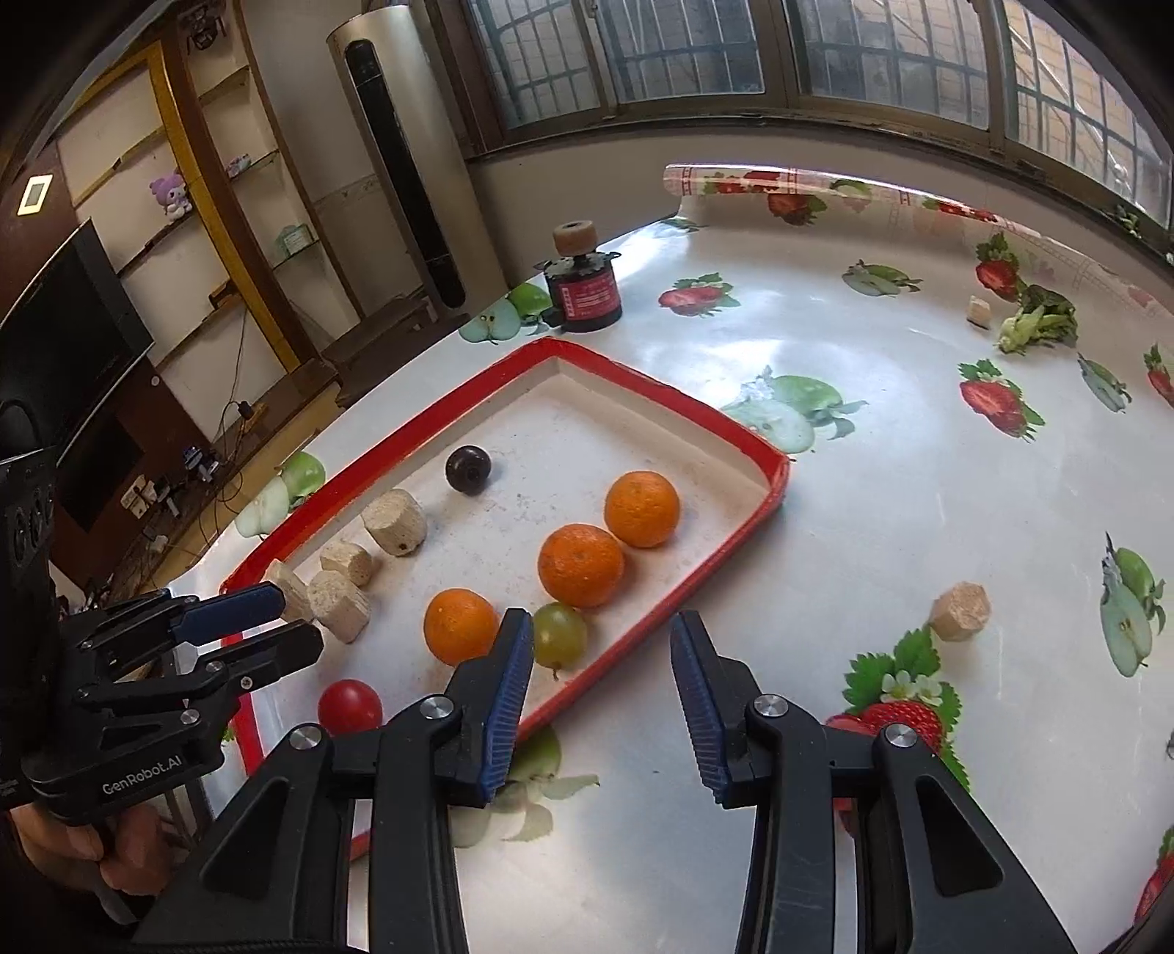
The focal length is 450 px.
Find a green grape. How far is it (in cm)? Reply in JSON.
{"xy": [560, 630], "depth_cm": 17.2}
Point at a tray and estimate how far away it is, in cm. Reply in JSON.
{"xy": [564, 419], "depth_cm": 28.7}
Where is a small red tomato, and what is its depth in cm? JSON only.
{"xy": [348, 707], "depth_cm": 16.0}
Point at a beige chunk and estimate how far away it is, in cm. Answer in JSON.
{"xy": [393, 518], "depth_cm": 22.3}
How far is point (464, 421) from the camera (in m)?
0.299
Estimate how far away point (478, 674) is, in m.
0.090
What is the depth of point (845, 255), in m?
0.386
